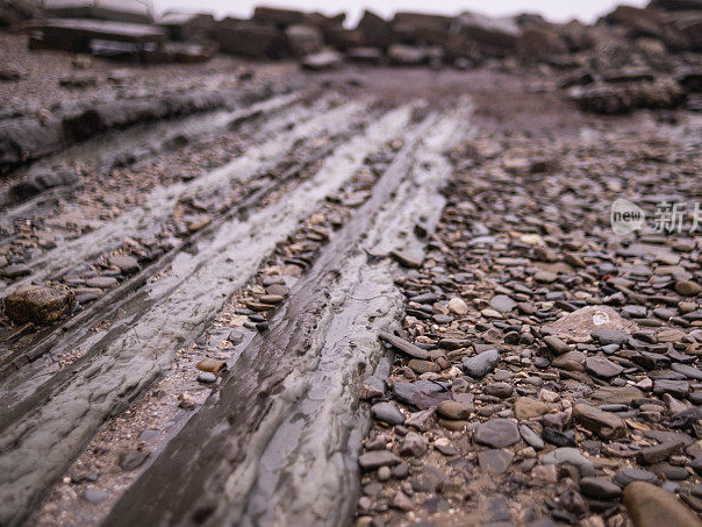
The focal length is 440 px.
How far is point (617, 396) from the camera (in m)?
2.08
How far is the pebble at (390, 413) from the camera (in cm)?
194.8
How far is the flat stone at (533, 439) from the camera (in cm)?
182.0
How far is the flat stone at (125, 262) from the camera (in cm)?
297.9
